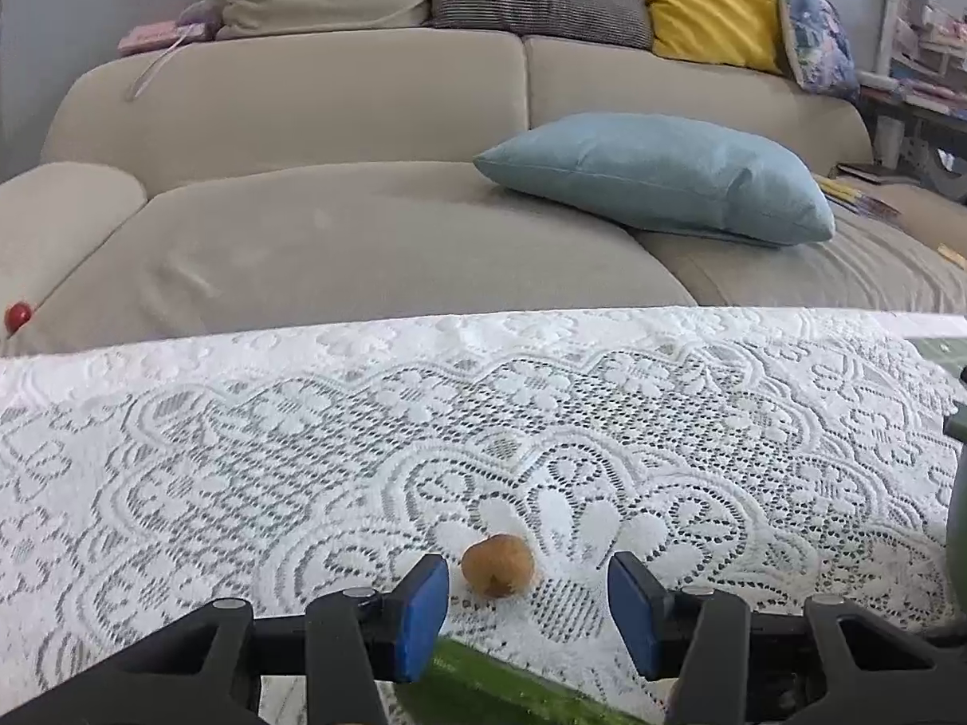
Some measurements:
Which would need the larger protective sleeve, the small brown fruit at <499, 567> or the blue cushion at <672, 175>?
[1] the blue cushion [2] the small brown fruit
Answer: [1]
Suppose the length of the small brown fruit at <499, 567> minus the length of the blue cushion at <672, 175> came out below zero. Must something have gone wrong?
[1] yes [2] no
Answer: [2]
